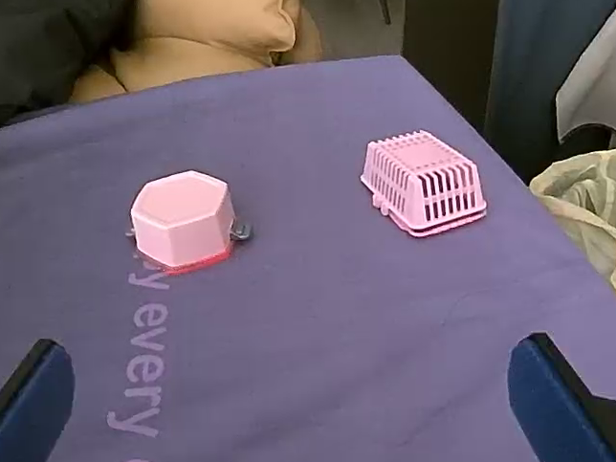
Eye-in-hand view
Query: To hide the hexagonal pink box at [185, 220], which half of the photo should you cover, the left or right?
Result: Left
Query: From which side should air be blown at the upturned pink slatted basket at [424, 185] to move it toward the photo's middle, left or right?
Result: Right
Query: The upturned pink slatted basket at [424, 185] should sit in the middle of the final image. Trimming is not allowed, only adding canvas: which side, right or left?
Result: Right
